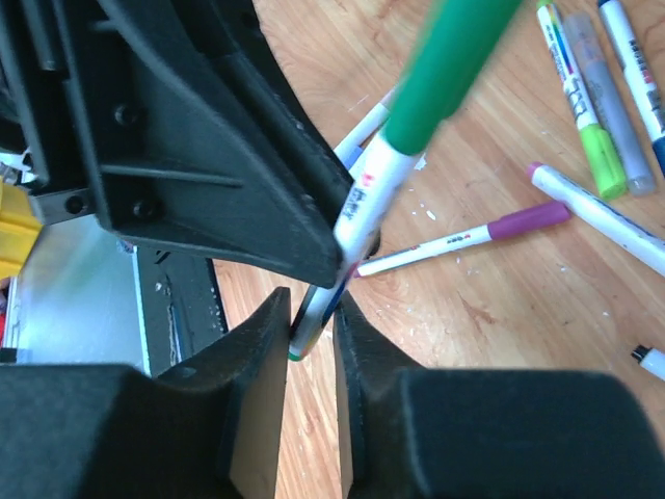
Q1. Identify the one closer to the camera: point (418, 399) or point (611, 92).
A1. Point (418, 399) is closest.

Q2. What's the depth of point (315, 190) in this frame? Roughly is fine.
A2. Somewhere near 0.11 m.

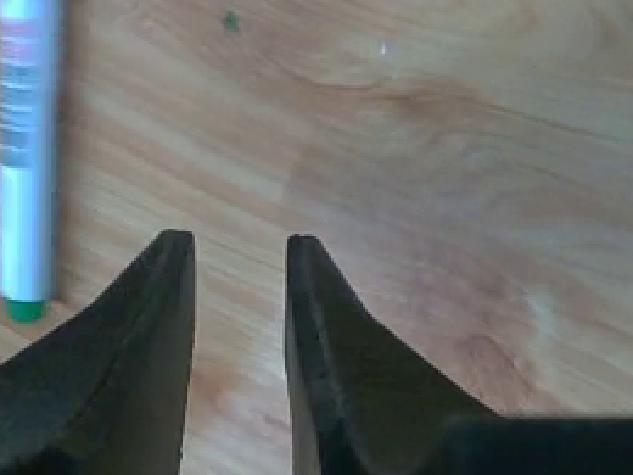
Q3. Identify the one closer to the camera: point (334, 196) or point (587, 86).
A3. Point (587, 86) is closest.

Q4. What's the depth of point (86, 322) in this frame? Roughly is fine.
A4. Somewhere near 0.11 m.

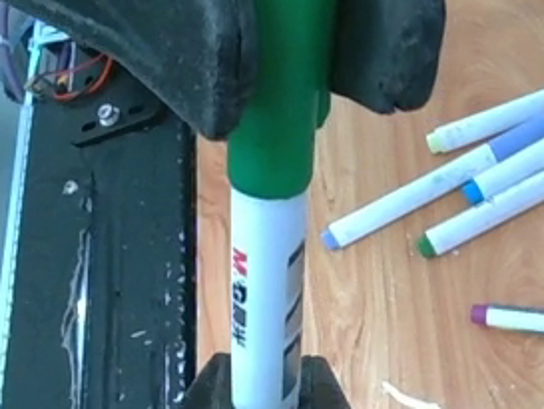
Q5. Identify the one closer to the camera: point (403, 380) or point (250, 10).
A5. Point (250, 10) is closest.

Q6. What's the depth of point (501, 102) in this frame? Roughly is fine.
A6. Somewhere near 0.39 m.

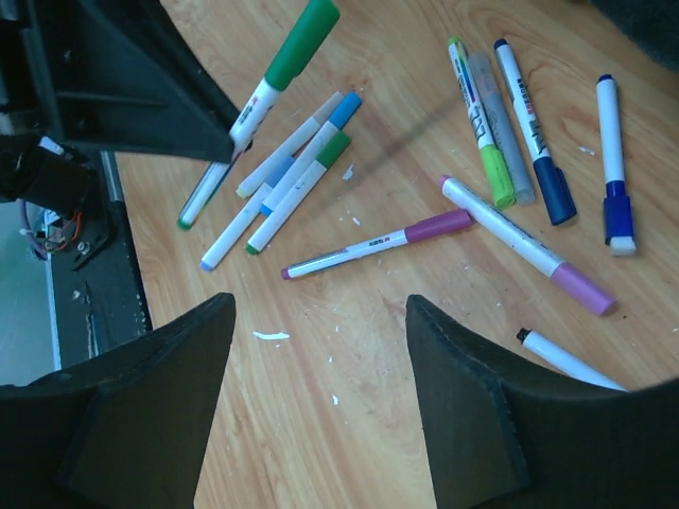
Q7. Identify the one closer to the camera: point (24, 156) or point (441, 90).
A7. Point (441, 90) is closest.

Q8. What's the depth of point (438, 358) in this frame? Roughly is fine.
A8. Somewhere near 0.10 m.

